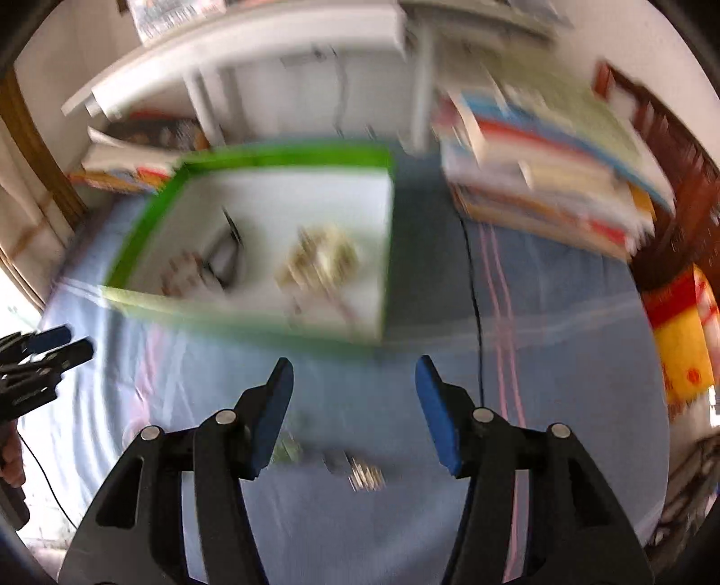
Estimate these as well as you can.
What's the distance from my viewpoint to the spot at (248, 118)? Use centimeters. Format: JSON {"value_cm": 41.3}
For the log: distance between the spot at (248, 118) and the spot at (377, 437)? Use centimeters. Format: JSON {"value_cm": 53.5}
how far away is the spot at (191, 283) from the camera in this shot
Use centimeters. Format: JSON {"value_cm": 27.1}
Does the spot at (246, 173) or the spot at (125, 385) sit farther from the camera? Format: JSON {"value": "spot at (246, 173)"}
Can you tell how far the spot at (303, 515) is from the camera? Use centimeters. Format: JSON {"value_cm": 16.5}
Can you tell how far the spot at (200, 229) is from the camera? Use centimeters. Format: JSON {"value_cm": 31.2}
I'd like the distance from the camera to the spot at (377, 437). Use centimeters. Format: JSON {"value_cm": 19.8}
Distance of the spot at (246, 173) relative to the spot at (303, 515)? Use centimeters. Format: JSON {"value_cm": 36.8}
